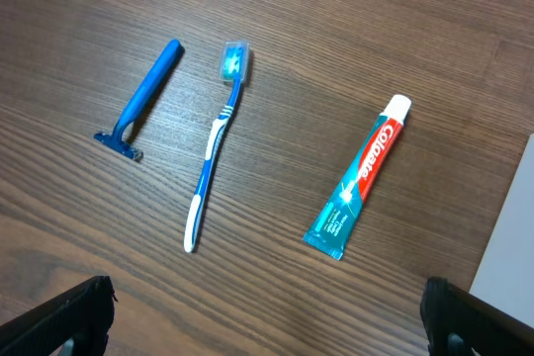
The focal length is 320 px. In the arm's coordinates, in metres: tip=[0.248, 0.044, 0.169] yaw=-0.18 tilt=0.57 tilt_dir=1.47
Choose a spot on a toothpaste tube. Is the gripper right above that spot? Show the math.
Toothpaste tube: pixel (326, 235)
Going straight down, the gripper lands at: (278, 241)
Error right in the image ≈ 0.040 m
Error up in the image ≈ 0.006 m
Image right, in the arm's axes = (cos(yaw), sin(yaw)) = (cos(-0.18), sin(-0.18)) = (0.984, -0.179)
Image up, in the arm's axes = (-sin(yaw), cos(yaw)) = (0.179, 0.984)
Move = error right · image right + error up · image up = 0.040 · (0.984, -0.179) + 0.006 · (0.179, 0.984) = (0.040, -0.001) m
New position = tip + move = (0.248, 0.044) + (0.040, -0.001) = (0.288, 0.043) m
Length of the move = √(0.040² + (-0.001)²) = 0.040 m
Lined up (within 0.02 m)? 0.040 ≥ 0.02, so no
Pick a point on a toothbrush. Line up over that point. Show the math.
Toothbrush: pixel (234, 58)
Going straight down, the gripper lands at: (278, 241)
Error right in the image ≈ -0.037 m
Error up in the image ≈ 0.154 m
Image right, in the arm's axes = (cos(yaw), sin(yaw)) = (cos(-0.18), sin(-0.18)) = (0.984, -0.179)
Image up, in the arm's axes = (-sin(yaw), cos(yaw)) = (0.179, 0.984)
Move = error right · image right + error up · image up = -0.037 · (0.984, -0.179) + 0.154 · (0.179, 0.984) = (-0.009, 0.158) m
New position = tip + move = (0.248, 0.044) + (-0.009, 0.158) = (0.239, 0.202) m
Length of the move = √((-0.009)² + 0.158²) = 0.158 m
Lined up before the move (within 0.02 m)? 0.158 ≥ 0.02, so no
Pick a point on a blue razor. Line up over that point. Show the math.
Blue razor: pixel (109, 138)
Going straight down, the gripper lands at: (278, 241)
Error right in the image ≈ -0.147 m
Error up in the image ≈ 0.086 m
Image right, in the arm's axes = (cos(yaw), sin(yaw)) = (cos(-0.18), sin(-0.18)) = (0.984, -0.179)
Image up, in the arm's axes = (-sin(yaw), cos(yaw)) = (0.179, 0.984)
Move = error right · image right + error up · image up = -0.147 · (0.984, -0.179) + 0.086 · (0.179, 0.984) = (-0.129, 0.111) m
New position = tip + move = (0.248, 0.044) + (-0.129, 0.111) = (0.119, 0.155) m
Length of the move = √((-0.129)² + 0.111²) = 0.170 m
Lined up before the move (within 0.02 m)? 0.170 ≥ 0.02, so no
